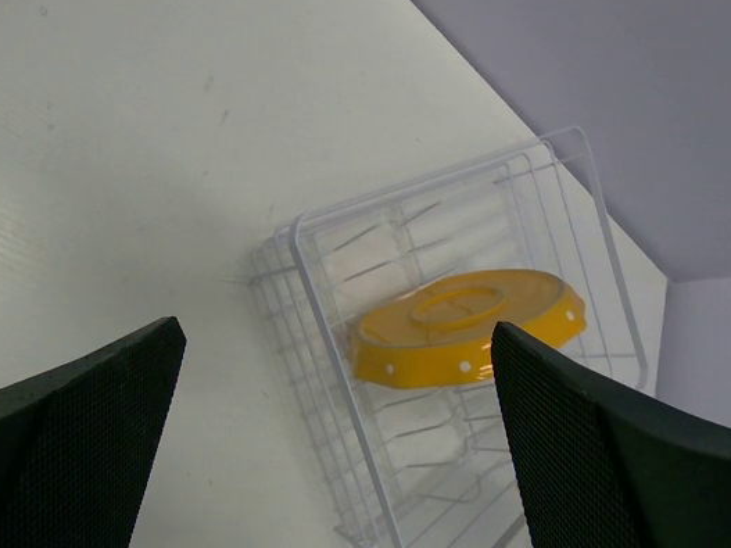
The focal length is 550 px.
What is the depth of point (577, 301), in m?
0.404
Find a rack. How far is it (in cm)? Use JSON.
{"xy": [415, 461], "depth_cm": 53.5}
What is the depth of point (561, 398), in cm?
9.9
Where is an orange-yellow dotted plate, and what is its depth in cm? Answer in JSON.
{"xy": [427, 339], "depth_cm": 39.1}
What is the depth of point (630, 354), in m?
0.809
